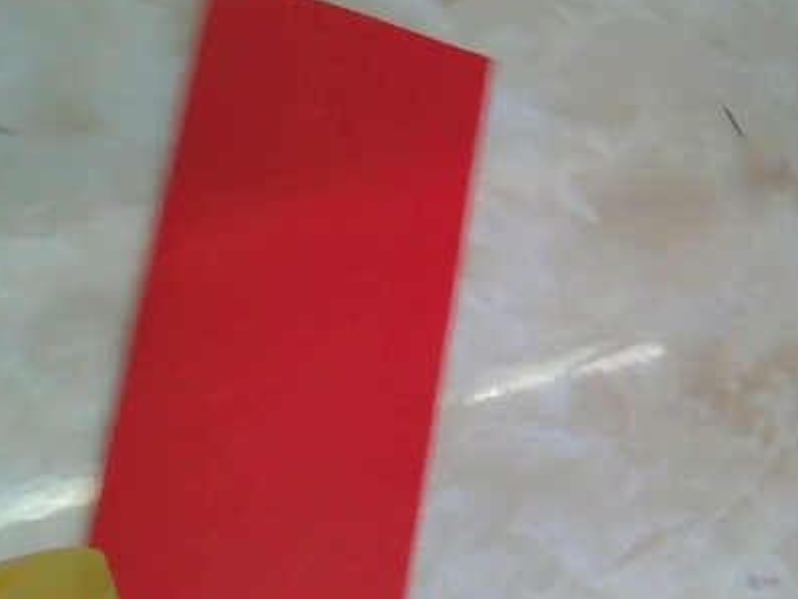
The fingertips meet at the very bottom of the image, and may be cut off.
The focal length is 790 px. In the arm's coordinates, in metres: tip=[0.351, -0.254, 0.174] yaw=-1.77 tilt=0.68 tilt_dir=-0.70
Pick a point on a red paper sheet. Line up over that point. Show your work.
Red paper sheet: pixel (272, 433)
Spot straight below the gripper: (309, 477)
Offset right in the picture ≈ -0.012 m
Offset up in the picture ≈ 0.014 m
Picture right, in the arm's axes = (cos(yaw), sin(yaw)) = (cos(-1.77), sin(-1.77)) = (-0.198, -0.980)
Picture up, in the arm's axes = (-sin(yaw), cos(yaw)) = (0.980, -0.198)
Move = offset right × picture right + offset up × picture up = -0.012 × (-0.198, -0.980) + 0.014 × (0.980, -0.198) = (0.016, 0.009) m
Target = tip + move = (0.351, -0.254) + (0.016, 0.009) = (0.367, -0.245) m
Distance to move = √(0.016² + 0.009²) = 0.018 m
Lined up before the move (within 0.02 m)? 0.018 < 0.02, so yes
